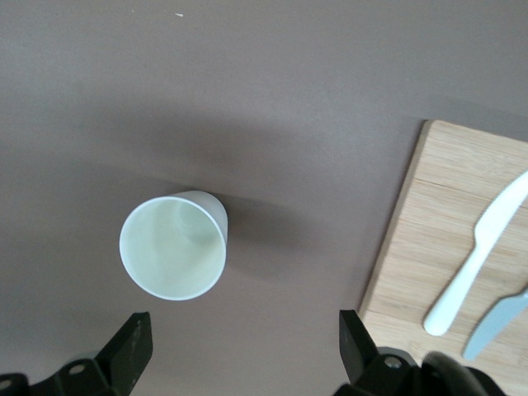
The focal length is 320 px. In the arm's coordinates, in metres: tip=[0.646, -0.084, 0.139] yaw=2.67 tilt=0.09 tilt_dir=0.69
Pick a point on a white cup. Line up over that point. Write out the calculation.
White cup: at (173, 238)
Going straight down, the gripper lands at: (258, 233)
Error right in the image ~ -0.076 m
Error up in the image ~ 0.001 m
Image right, in the arm's axes = (cos(yaw), sin(yaw)) = (cos(2.67), sin(2.67)) = (-0.891, 0.454)
Image up, in the arm's axes = (-sin(yaw), cos(yaw)) = (-0.454, -0.891)
Move = error right * image right + error up * image up = -0.076 * (-0.891, 0.454) + 0.001 * (-0.454, -0.891) = (0.067, -0.035) m
New position = tip + move = (0.646, -0.084) + (0.067, -0.035) = (0.713, -0.119) m
Distance to move = sqrt(0.067**2 + (-0.035)**2) = 0.076 m
Already lined up (within 0.02 m)? 0.076 >= 0.02, so no
